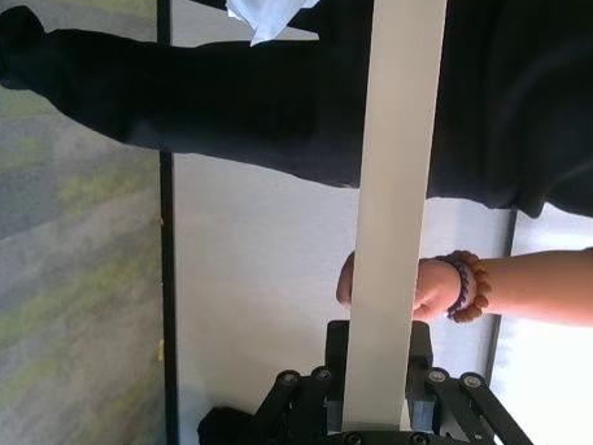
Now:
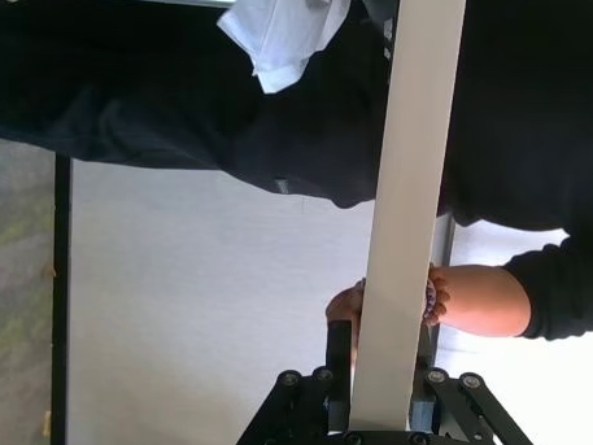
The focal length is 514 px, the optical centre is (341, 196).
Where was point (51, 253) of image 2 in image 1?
[158, 204]
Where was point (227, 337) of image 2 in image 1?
[312, 278]
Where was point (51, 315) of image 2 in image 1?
[160, 258]
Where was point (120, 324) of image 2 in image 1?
[218, 266]
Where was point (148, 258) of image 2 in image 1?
[241, 208]
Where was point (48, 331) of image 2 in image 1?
[159, 271]
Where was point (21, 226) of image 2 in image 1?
[135, 180]
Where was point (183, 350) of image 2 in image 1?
[273, 289]
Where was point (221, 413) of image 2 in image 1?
[307, 345]
